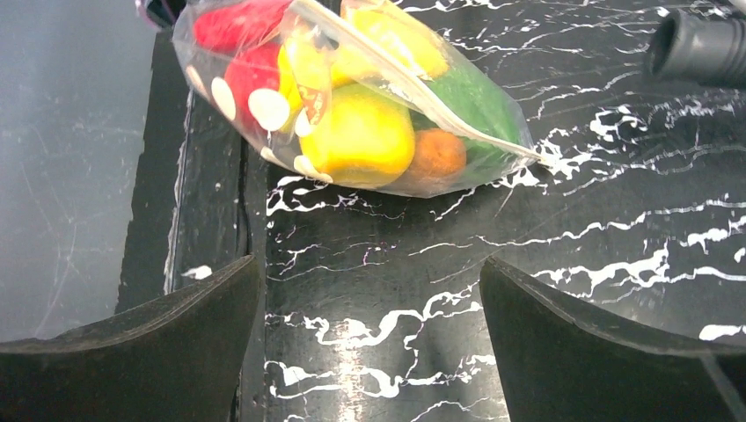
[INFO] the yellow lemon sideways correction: 0.004 m left
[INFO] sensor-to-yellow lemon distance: 0.220 m
